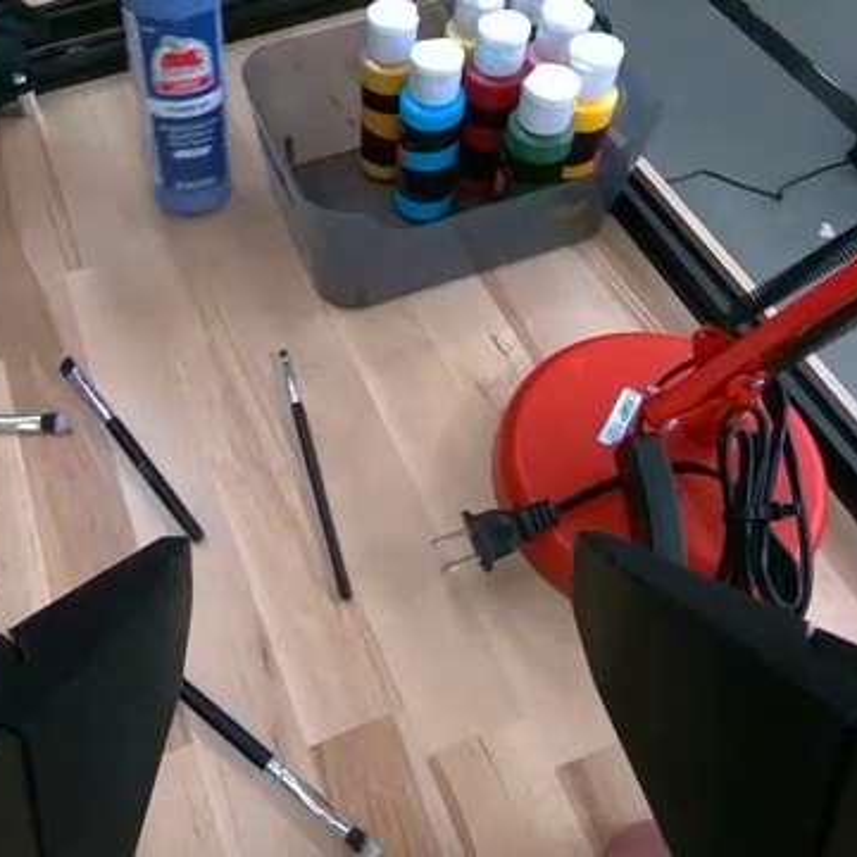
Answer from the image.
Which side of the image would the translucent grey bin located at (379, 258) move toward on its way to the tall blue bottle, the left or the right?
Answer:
left
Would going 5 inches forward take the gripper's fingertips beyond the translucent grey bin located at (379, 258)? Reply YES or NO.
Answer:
NO
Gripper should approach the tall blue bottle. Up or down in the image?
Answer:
up
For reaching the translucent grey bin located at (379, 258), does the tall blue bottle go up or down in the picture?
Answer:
down
